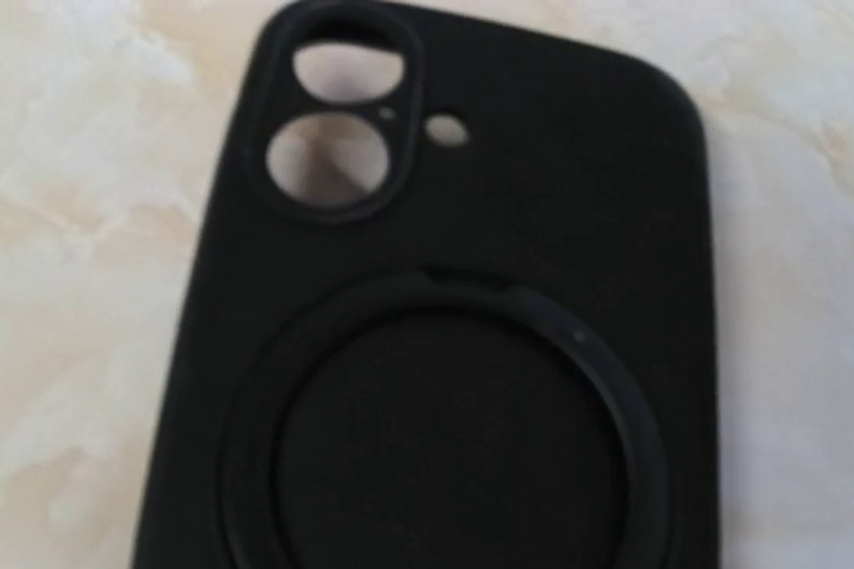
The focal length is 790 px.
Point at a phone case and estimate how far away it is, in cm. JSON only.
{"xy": [429, 517], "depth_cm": 9.4}
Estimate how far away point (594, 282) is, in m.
0.110
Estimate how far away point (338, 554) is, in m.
0.092
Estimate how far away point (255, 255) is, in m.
0.106
